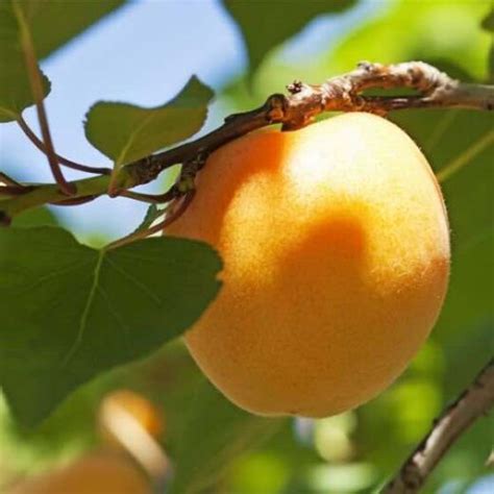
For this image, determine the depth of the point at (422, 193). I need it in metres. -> roughly 0.325m
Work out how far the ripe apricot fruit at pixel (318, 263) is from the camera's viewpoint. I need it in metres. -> roughly 0.314m
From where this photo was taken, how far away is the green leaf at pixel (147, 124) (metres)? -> roughly 0.315m
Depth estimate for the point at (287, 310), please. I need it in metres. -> roughly 0.314m
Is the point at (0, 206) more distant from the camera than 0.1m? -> yes
